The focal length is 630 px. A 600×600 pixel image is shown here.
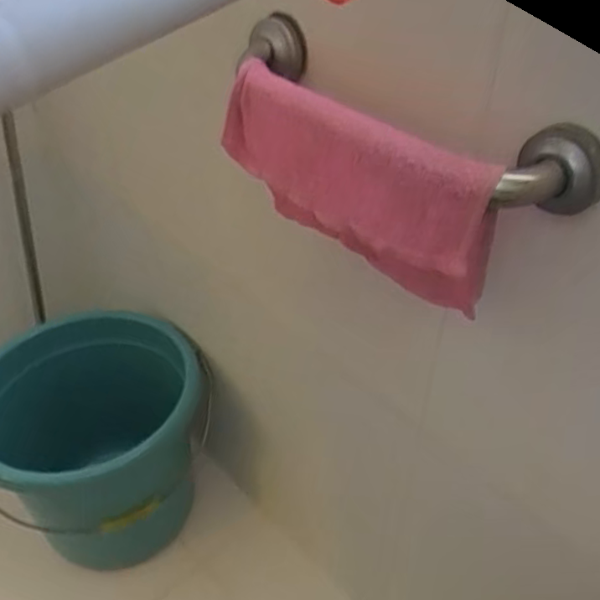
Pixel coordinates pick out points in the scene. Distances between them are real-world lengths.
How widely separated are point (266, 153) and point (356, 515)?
684 mm

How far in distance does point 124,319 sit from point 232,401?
23.1cm

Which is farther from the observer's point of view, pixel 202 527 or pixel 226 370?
pixel 202 527

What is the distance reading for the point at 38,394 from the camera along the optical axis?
3.425ft

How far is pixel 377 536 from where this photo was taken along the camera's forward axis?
0.99 m

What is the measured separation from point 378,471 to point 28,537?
2.270 ft

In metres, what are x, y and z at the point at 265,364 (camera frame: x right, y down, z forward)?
(-0.052, 0.096, 0.950)

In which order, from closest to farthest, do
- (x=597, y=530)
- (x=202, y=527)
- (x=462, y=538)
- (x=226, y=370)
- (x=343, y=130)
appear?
(x=343, y=130) → (x=597, y=530) → (x=462, y=538) → (x=226, y=370) → (x=202, y=527)

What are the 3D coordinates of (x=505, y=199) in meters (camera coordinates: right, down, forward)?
(0.127, -0.062, 0.391)

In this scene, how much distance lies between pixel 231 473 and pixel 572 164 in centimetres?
86.3

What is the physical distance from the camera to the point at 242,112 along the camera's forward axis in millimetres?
515

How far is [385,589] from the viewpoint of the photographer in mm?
985

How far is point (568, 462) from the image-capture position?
743mm

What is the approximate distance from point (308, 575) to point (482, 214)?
0.83 m

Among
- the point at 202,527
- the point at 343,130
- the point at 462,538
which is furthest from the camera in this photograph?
the point at 202,527

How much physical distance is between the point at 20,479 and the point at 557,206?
2.438 ft

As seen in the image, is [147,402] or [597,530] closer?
[597,530]

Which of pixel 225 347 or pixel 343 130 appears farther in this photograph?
pixel 225 347

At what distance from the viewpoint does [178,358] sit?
1019mm

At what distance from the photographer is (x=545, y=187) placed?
1.278 feet

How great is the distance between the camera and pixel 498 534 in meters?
0.86

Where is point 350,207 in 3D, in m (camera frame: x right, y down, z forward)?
(0.036, -0.066, 0.453)

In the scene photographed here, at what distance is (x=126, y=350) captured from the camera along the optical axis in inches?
41.76
